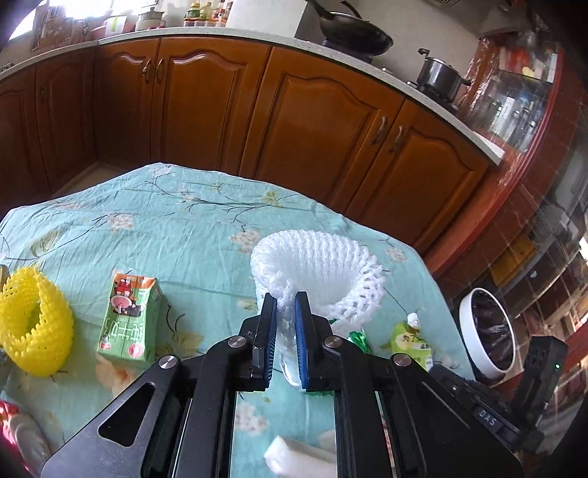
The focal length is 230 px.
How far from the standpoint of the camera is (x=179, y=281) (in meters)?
0.23

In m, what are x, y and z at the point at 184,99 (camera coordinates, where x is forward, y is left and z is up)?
(0.680, 0.372, 0.538)

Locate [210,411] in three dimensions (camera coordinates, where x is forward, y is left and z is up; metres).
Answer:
(0.043, 0.018, -0.043)

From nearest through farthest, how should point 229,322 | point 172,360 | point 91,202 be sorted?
point 172,360 < point 229,322 < point 91,202

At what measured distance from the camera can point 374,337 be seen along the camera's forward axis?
0.25m

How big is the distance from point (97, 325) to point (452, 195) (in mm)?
1071

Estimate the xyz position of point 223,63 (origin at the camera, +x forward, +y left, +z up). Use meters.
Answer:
(0.574, 0.201, 0.605)

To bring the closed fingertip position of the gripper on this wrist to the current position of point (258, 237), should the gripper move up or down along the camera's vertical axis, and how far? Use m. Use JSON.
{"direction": "up", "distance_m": 0.041}

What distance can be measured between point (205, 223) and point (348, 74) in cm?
62.8

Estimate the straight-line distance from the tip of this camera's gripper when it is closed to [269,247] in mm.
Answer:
33

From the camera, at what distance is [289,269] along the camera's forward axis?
133 millimetres

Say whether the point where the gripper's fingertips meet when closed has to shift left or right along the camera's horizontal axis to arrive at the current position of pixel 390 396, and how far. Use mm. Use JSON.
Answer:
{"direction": "right", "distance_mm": 34}

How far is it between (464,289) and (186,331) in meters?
0.93

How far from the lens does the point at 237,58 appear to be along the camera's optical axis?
55.7 cm

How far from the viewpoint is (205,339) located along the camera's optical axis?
195 millimetres

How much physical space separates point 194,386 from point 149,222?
0.27m

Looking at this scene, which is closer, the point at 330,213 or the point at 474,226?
the point at 330,213

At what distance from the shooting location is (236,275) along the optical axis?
25.6 centimetres

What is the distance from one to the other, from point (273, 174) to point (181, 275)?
68.1 centimetres

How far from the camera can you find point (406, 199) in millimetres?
789

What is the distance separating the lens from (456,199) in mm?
715

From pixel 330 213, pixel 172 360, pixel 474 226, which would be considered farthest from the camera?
pixel 474 226

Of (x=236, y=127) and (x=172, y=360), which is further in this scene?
(x=236, y=127)

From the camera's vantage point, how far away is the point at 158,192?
0.40 m

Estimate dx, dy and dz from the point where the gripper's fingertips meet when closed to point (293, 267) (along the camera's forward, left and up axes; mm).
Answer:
(6, -7, 19)

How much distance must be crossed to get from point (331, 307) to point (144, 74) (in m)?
1.04

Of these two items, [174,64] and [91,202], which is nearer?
[91,202]
